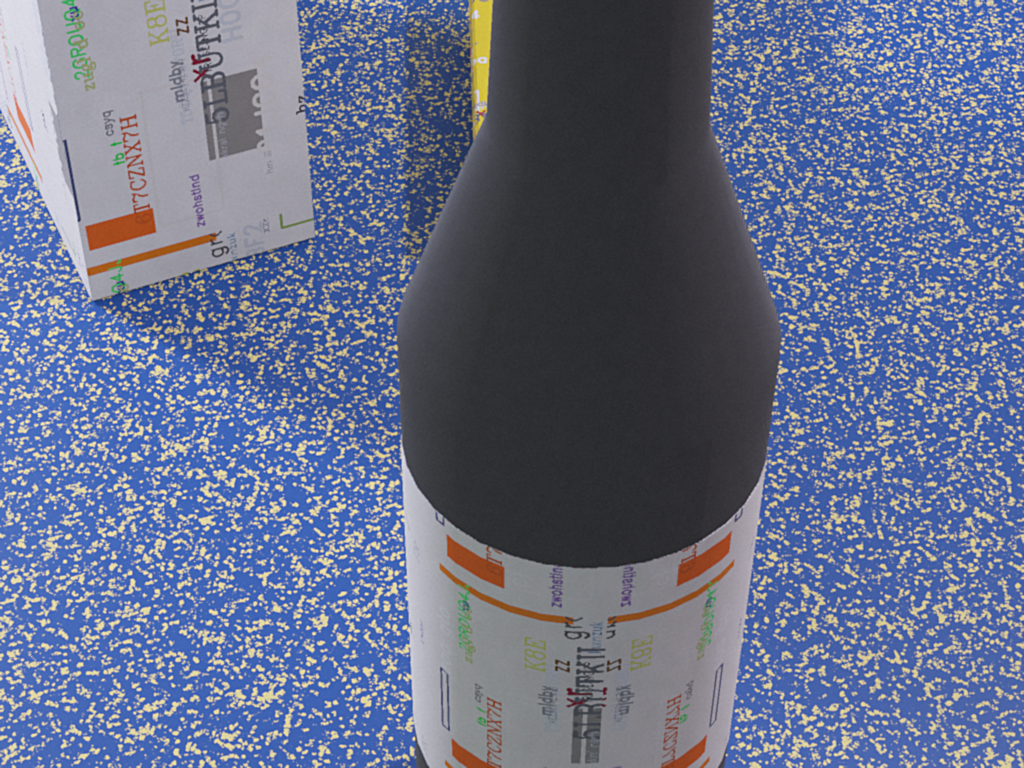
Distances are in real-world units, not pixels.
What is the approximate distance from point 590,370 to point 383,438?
0.207 m

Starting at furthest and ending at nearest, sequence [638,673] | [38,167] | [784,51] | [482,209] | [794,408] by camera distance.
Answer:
1. [784,51]
2. [38,167]
3. [794,408]
4. [638,673]
5. [482,209]

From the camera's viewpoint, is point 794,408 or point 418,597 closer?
point 418,597

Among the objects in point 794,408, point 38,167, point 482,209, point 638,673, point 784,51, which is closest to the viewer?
point 482,209

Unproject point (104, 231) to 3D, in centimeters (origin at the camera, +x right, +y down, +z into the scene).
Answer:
(-10.3, -3.8, 51.4)

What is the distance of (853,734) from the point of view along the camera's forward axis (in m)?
0.431

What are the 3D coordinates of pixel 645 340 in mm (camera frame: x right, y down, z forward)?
(19, -6, 289)

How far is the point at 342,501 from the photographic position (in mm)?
478

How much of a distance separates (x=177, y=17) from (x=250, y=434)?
0.331ft

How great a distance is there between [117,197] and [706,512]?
244 millimetres

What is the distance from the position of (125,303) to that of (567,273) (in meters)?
0.266

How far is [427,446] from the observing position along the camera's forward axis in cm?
31.3

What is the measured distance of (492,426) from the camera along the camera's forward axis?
298mm

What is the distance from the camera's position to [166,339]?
0.517 m

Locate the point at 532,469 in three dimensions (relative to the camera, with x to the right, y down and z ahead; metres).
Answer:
(0.003, 0.013, 0.299)

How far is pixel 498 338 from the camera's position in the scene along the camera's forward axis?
0.960 feet

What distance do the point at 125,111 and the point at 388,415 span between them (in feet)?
0.319

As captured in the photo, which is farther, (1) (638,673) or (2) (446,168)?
(2) (446,168)

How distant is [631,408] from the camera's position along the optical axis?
29.3cm

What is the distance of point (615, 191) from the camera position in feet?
0.916

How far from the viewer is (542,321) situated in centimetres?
28.9

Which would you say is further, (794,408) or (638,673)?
(794,408)

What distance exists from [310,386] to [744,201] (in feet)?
0.444
